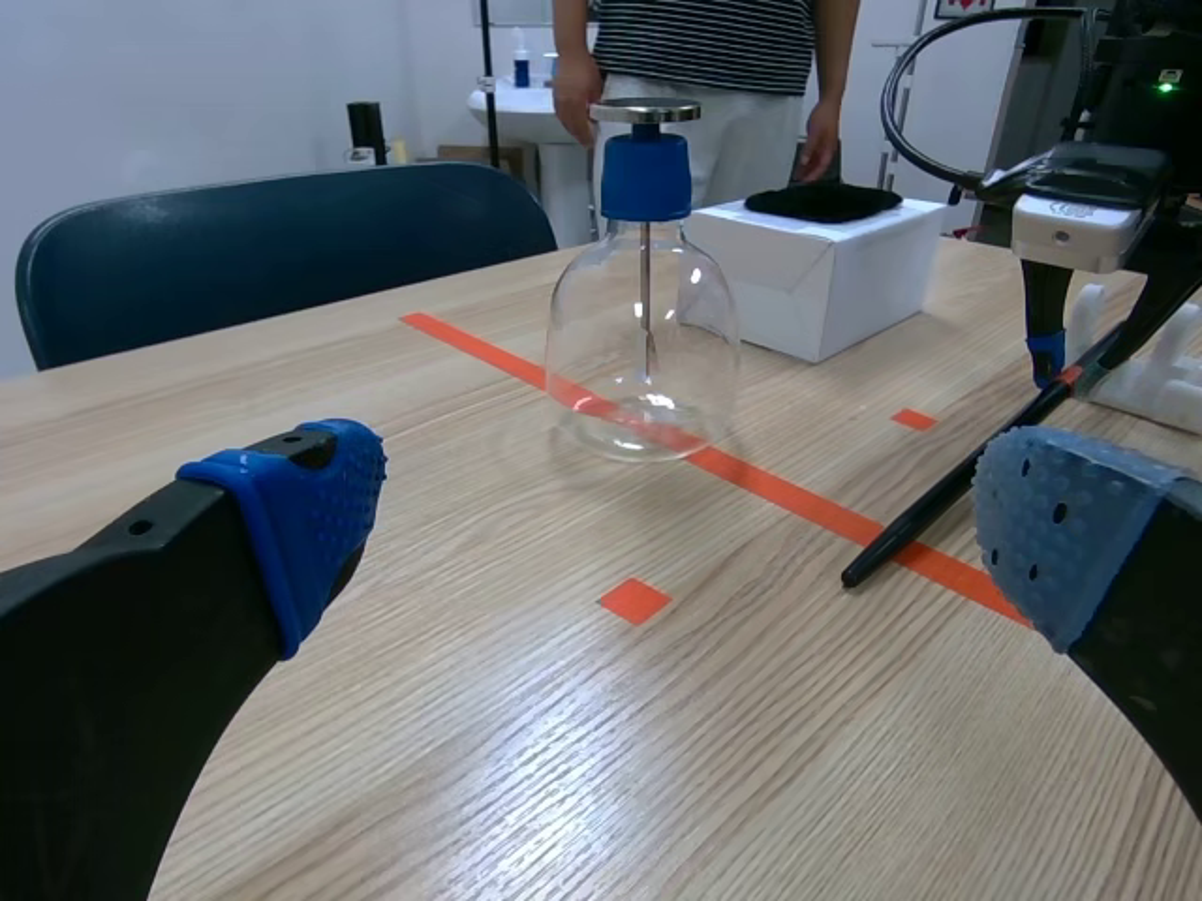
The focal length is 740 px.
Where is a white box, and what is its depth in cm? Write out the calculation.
Position in the image: (816, 286)
Opposite edges: (815, 223), (816, 360)
Apparent span = sqrt((816 - 815)^2 + (360 - 223)^2) = 137 px
Actual span ≈ 8.1 cm
Distance from the camera = focal length * actual span / apparent span = 740 * 8.1 / 137 = 43.8 cm
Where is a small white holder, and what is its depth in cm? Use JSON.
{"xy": [1157, 389], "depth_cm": 39.4}
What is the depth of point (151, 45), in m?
1.192
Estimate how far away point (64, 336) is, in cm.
46.7
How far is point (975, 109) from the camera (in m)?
2.272
